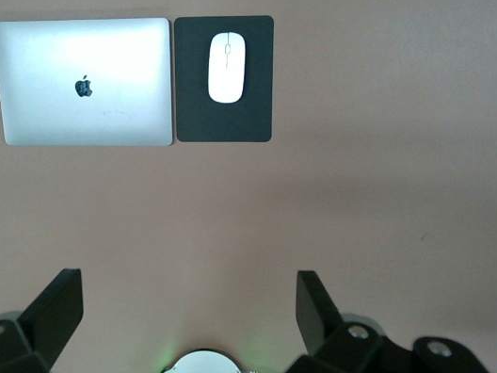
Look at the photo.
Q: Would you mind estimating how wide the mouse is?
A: about 57mm
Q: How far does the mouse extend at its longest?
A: about 115mm
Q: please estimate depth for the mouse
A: about 597mm
